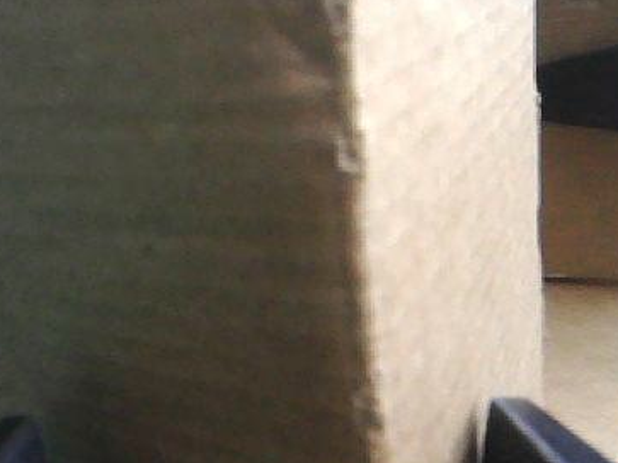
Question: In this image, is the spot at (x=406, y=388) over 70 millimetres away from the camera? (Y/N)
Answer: Y

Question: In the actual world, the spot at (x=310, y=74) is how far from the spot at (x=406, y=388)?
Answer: Close to 38 millimetres.

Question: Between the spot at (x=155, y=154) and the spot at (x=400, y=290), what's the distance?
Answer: roughly 30 millimetres

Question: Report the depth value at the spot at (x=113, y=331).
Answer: About 104 millimetres from the camera.

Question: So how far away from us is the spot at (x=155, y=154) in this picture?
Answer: About 90 millimetres from the camera.

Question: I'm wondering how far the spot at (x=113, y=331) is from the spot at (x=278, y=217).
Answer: I get 33 millimetres.

